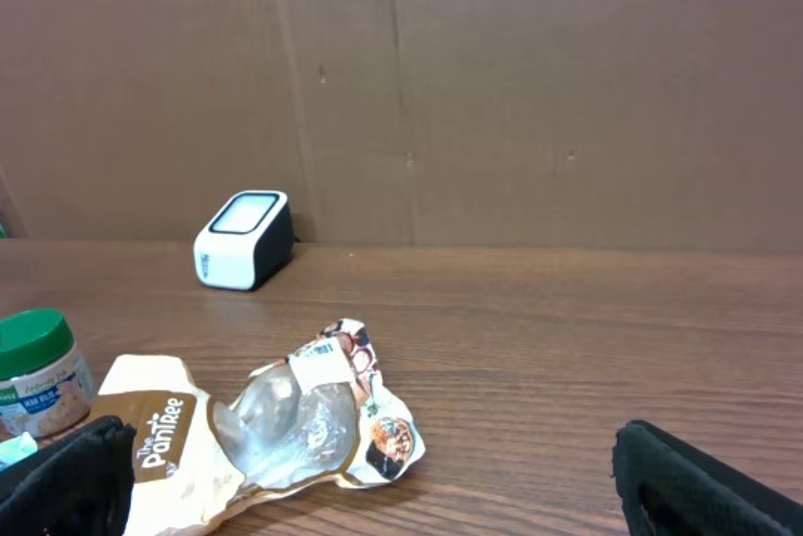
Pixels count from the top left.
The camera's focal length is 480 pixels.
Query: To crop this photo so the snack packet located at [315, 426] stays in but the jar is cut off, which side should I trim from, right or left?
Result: Left
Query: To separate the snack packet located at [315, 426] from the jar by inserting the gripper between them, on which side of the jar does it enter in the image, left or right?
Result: Right
